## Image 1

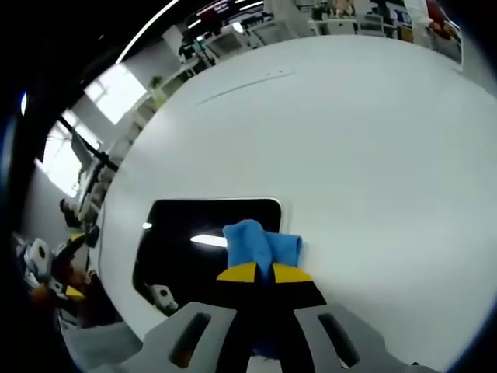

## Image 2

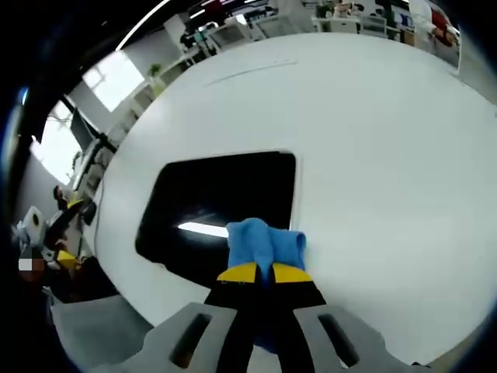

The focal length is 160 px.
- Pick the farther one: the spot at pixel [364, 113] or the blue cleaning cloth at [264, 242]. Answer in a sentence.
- My answer is the spot at pixel [364, 113].
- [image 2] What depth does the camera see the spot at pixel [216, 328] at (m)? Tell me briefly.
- Estimated at 0.044 m.
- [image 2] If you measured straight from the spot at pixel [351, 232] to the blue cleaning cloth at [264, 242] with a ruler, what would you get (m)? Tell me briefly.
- roughly 0.077 m
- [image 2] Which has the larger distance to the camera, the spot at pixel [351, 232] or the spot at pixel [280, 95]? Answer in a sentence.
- The spot at pixel [280, 95] is further away.
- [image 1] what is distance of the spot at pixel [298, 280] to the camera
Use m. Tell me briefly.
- 0.082 m from the camera.
